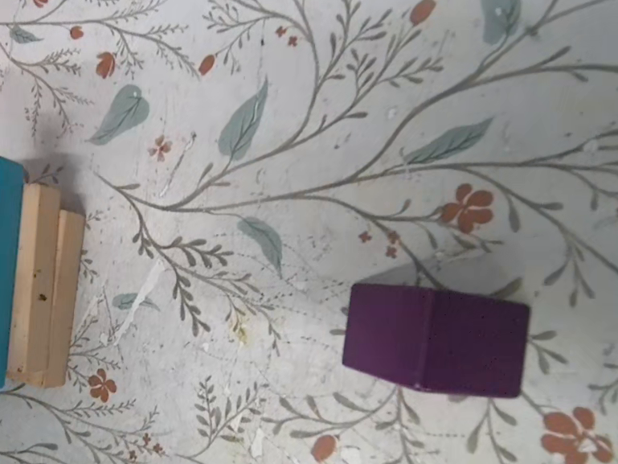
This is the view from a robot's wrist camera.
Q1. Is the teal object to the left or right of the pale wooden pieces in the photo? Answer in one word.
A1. Left

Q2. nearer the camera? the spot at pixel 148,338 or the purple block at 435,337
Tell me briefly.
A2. The purple block at 435,337 is closer.

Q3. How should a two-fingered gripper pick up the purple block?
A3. Grip its opposite sides from above

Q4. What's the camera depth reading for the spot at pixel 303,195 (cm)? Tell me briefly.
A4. Looks like 21.4 centimeters.

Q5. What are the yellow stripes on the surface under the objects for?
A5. The surface doesn't have yellow stripes; it has a pattern of flowers, leaves and branches.

